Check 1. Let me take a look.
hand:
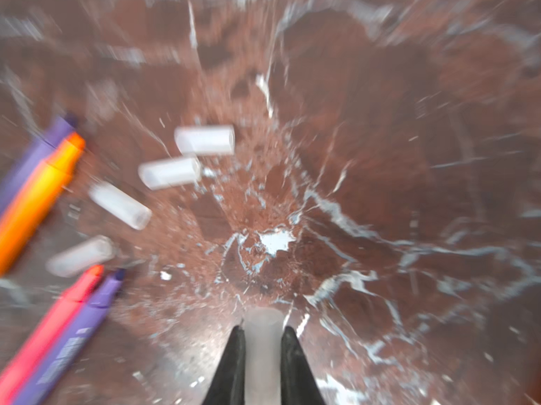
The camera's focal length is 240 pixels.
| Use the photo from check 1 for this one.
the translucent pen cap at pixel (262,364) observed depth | 73 mm. |
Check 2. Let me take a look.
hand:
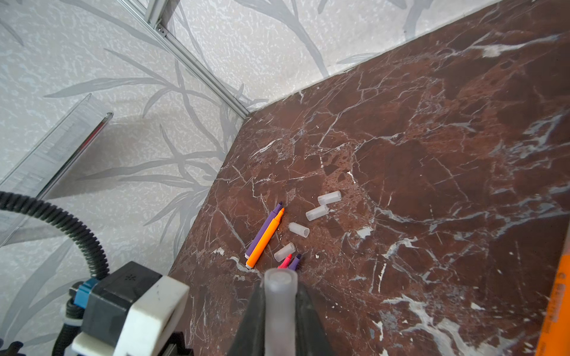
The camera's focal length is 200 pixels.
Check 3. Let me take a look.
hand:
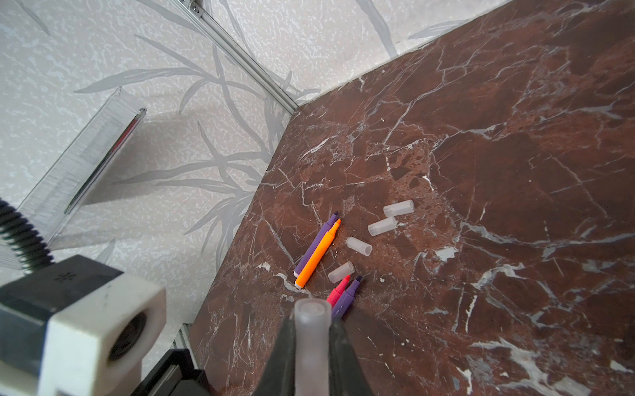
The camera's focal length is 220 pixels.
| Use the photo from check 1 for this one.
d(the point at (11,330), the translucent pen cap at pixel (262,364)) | 219 mm. |
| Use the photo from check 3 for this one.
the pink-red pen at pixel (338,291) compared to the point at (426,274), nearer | The point at (426,274). |
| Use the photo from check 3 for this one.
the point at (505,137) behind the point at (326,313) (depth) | 163 mm. |
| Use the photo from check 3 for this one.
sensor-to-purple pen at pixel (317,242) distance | 370 mm. |
